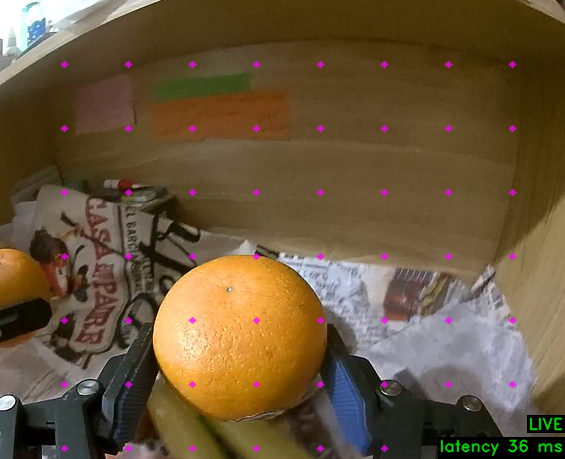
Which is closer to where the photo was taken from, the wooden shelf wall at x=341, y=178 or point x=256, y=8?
Point x=256, y=8
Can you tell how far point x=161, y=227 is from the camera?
Around 0.353 m
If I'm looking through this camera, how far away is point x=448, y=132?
Around 0.310 m
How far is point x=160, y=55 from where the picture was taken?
Around 0.310 m
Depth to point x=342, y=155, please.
Around 0.359 m
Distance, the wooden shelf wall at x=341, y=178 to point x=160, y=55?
Around 0.283 m
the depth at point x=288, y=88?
Around 0.337 m
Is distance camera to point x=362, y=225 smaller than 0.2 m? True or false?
False
